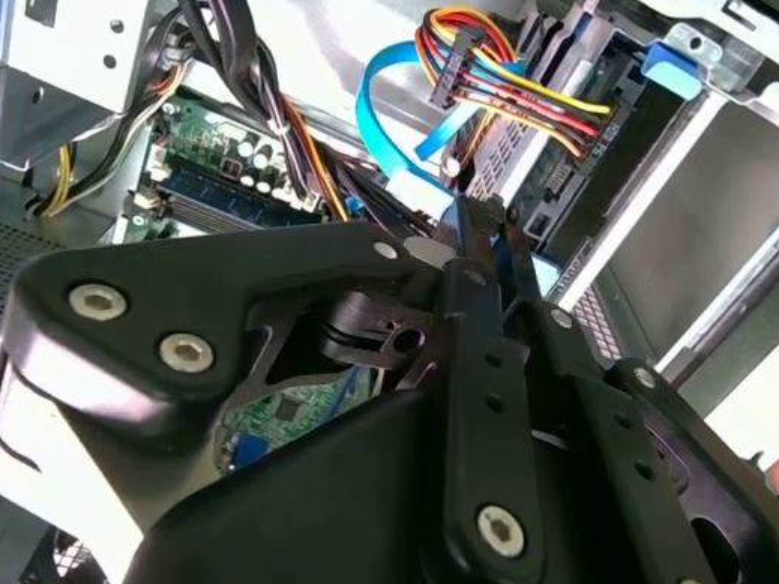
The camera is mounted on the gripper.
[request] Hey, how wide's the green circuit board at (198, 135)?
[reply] 3.4 centimetres
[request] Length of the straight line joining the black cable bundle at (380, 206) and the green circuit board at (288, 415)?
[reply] 21.0 centimetres
